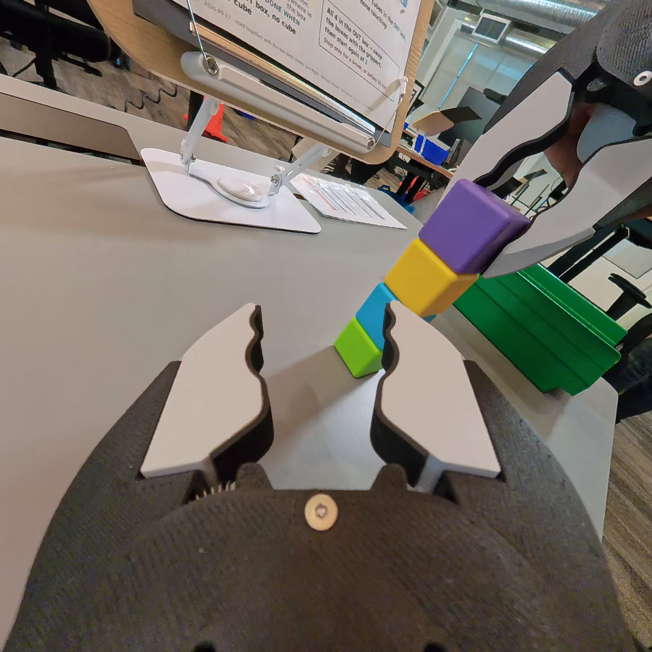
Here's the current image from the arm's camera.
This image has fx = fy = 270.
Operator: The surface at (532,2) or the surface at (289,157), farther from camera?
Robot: surface at (532,2)
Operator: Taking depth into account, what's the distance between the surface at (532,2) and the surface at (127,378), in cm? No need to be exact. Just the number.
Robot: 676
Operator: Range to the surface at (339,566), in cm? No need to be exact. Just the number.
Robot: 4
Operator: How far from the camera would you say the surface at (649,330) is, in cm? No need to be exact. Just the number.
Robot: 117
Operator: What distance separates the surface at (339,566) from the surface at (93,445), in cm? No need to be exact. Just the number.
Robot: 16
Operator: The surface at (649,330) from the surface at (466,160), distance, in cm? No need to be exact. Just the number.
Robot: 164
